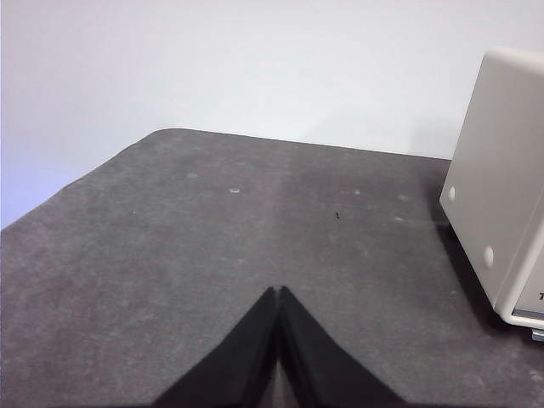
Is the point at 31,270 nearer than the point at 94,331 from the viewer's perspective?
No

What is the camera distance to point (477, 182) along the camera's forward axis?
0.37 metres

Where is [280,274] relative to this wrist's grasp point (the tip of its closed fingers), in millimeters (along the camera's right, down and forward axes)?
(1, 37, 246)

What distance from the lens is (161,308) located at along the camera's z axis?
1.037 feet

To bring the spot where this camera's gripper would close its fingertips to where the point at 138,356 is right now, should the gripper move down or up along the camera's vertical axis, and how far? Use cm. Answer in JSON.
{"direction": "down", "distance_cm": 7.8}

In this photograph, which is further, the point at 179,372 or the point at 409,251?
the point at 409,251

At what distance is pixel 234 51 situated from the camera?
0.66m

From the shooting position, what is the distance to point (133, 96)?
719mm

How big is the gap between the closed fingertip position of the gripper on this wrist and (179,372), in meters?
0.18

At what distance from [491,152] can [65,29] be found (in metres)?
0.70

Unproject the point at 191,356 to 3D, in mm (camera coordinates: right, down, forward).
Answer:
(-62, 109, 277)

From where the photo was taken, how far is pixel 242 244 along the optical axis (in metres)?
0.41

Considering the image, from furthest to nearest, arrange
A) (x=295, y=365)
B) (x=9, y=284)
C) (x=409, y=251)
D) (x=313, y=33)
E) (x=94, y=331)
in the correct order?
(x=313, y=33), (x=409, y=251), (x=9, y=284), (x=94, y=331), (x=295, y=365)

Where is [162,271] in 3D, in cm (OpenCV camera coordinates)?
(-10.7, 6.2, 35.9)

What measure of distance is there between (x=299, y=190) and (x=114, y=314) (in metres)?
0.30

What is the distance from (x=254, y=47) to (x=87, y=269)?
1.525ft

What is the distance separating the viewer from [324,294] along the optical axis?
34.8 centimetres

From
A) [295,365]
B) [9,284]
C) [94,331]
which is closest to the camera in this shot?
[295,365]

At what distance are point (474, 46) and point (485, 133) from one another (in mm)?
342

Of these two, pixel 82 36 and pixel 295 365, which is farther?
pixel 82 36

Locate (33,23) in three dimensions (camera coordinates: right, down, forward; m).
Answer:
(-0.429, -0.318, 0.676)

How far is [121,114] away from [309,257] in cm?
52.5

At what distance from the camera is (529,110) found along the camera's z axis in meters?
0.29

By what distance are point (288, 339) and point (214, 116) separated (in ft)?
2.20

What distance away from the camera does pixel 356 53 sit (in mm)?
645

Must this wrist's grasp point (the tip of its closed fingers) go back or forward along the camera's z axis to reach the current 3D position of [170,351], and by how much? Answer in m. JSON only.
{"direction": "forward", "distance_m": 0.157}

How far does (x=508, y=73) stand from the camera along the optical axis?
332mm
